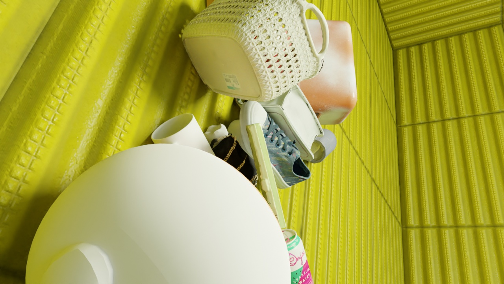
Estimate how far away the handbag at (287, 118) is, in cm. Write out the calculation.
Edge pixels: (272, 99), (316, 157)
True span ≈ 16.8 cm
Span in the image = √((316 - 272)² + (157 - 99)²) = 73 px
Focal length ≈ 360 px
Distance = focal length · true span / span in the image = 360 · 16.8 / 73 = 82.8 cm
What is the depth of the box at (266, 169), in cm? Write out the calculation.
Edge pixels: (255, 123), (282, 228)
True span ≈ 17.9 cm
Span in the image = √((282 - 255)² + (228 - 123)²) = 108 px
Distance = focal length · true span / span in the image = 360 · 17.9 / 108 = 59.7 cm
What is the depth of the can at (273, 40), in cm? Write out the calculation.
Edge pixels: (268, 17), (268, 62)
True span ≈ 10.9 cm
Span in the image = 62 - 17 = 45 px
Distance = focal length · true span / span in the image = 360 · 10.9 / 45 = 87.2 cm
